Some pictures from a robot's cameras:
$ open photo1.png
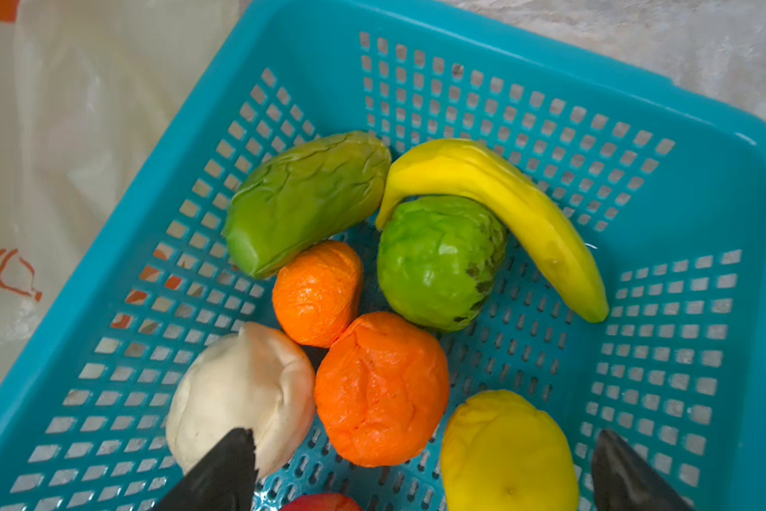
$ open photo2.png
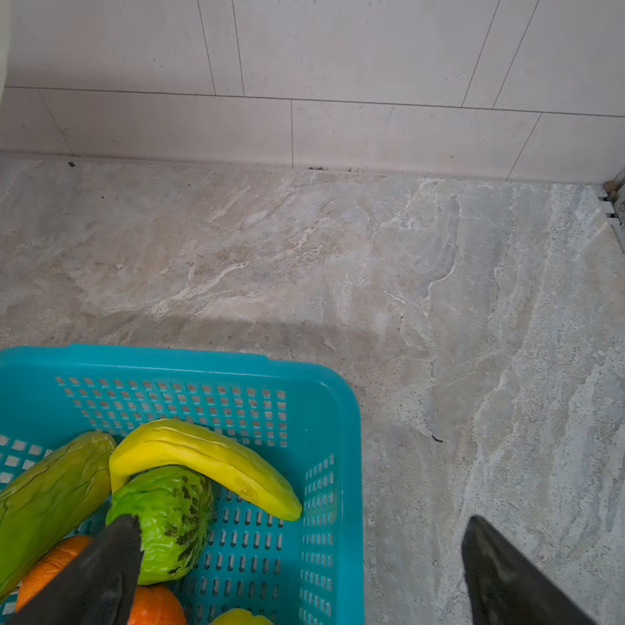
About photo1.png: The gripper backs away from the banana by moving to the left.
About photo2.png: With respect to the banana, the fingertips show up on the right side of the frame.
